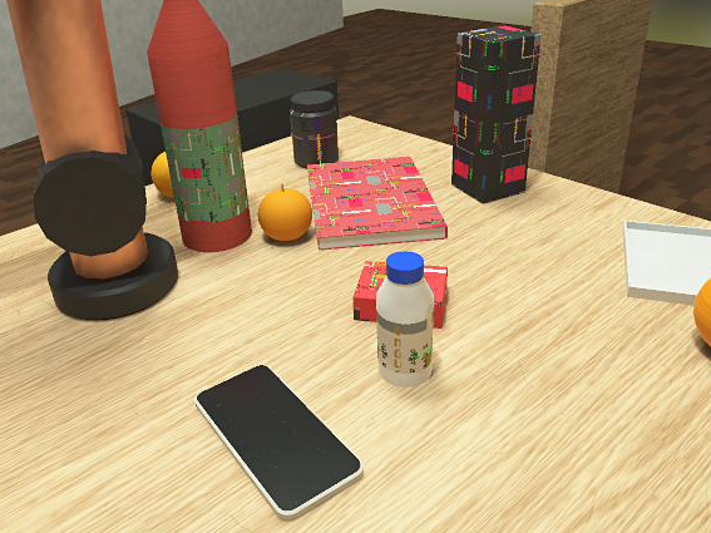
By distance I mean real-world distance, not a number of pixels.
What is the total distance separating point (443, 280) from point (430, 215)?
6.44 inches

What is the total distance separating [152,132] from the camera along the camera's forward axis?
265.5 centimetres

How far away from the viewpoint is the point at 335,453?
0.49 metres

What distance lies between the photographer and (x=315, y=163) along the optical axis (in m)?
0.96

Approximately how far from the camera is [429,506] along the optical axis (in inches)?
17.95

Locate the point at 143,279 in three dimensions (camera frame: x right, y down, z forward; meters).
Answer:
(-0.219, 0.013, 0.654)

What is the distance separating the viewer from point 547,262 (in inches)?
28.44

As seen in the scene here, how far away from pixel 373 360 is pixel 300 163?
46.2 cm

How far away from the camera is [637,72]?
2249 millimetres

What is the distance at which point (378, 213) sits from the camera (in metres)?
0.80

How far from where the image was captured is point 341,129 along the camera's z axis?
3.672 feet

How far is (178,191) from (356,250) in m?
0.22

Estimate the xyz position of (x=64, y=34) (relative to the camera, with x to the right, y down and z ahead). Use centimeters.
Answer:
(-25.1, -20.0, 53.4)

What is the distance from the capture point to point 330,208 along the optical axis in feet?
2.68

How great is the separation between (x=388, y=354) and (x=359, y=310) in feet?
0.31

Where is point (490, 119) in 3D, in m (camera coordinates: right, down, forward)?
(0.163, -0.179, 0.792)
